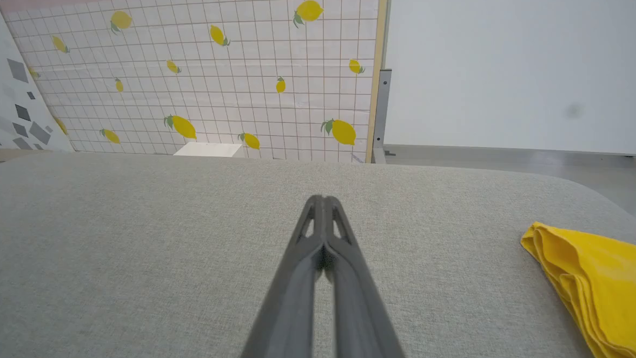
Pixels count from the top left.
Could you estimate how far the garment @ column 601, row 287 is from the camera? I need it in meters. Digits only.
0.193
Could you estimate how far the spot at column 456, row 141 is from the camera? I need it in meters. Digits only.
1.064
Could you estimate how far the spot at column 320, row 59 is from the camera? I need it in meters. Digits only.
0.799
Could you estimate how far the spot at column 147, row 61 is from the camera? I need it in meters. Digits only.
0.867
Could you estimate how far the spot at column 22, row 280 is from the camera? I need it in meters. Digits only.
0.235
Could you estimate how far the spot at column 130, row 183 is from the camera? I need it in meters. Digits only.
0.379
